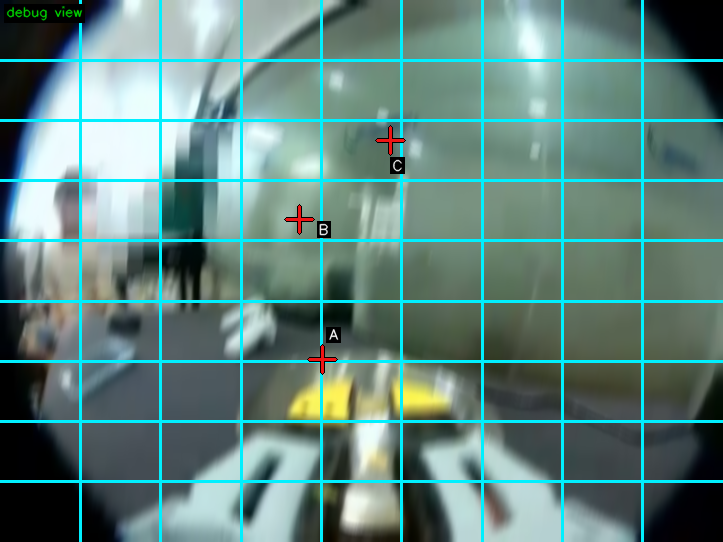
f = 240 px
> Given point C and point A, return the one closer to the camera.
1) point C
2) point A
2) point A
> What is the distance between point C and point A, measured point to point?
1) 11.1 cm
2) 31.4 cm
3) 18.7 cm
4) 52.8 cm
4) 52.8 cm
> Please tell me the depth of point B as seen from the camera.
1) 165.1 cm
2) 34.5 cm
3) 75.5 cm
3) 75.5 cm
